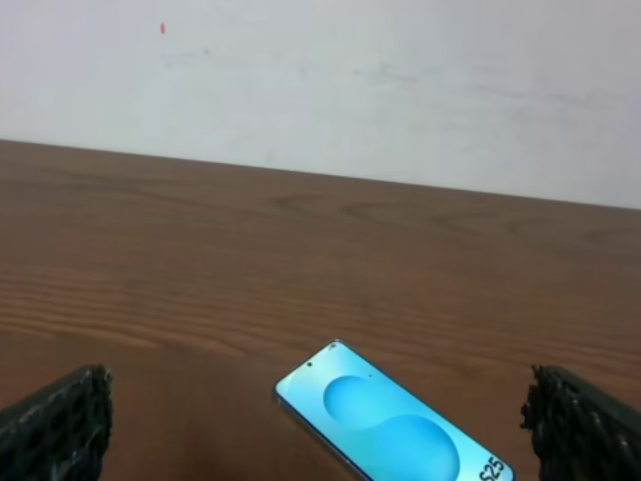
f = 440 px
Give me the depth of the spot at column 237, row 43. (Unit: millimetres) Tell me briefly.
The spot at column 237, row 43 sits about 528 millimetres away.
How far is it from the spot at column 204, row 229 over to the spot at column 361, row 151 in millimetres? Tell me briefly.
Just about 255 millimetres.
Distance from camera to the spot at column 517, row 392: does it exceed 700 millimetres? (Y/N)
N
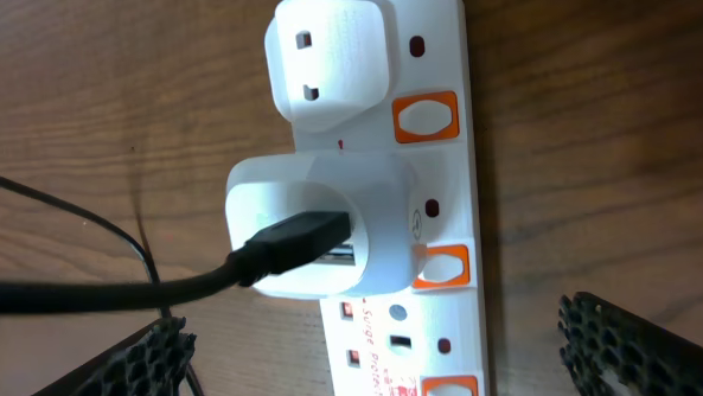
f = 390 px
Give me the depth of the spot at column 205, row 336. (Unit: millimetres) Tell me briefly.
The spot at column 205, row 336 sits about 244 millimetres away.
How far is it from the spot at column 677, row 211 over to the spot at column 205, row 336 in millimetres? Tell me briefly.
Just about 249 millimetres.
Distance from camera to the spot at column 564, row 161: does it exceed 300 millimetres? (Y/N)
N
